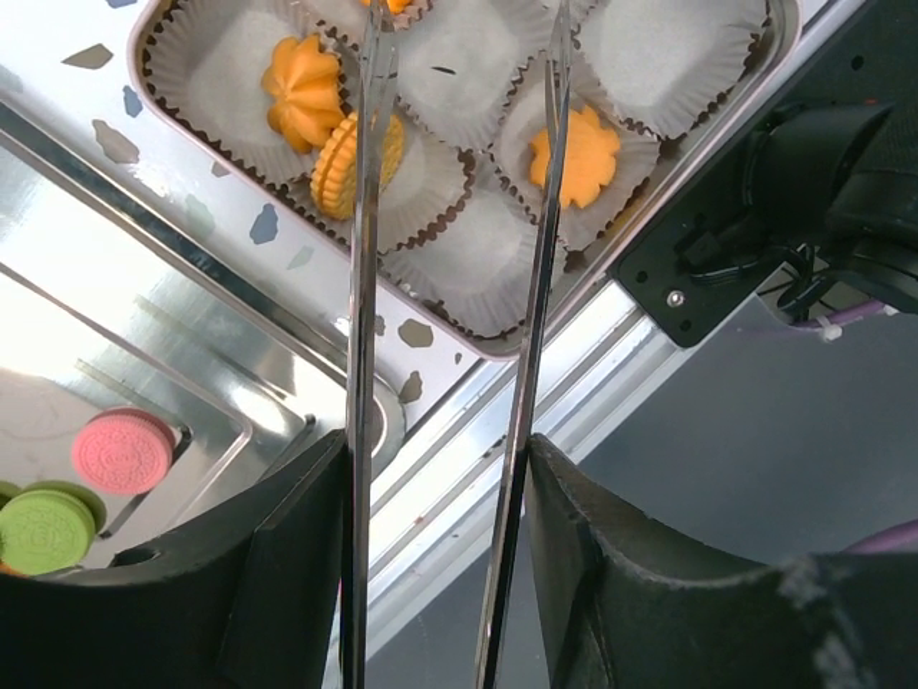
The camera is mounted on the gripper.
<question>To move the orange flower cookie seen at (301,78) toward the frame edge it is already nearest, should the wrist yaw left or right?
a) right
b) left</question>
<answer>a</answer>
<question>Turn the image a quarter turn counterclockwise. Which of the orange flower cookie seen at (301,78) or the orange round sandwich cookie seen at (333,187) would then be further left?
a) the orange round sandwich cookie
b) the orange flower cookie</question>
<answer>b</answer>
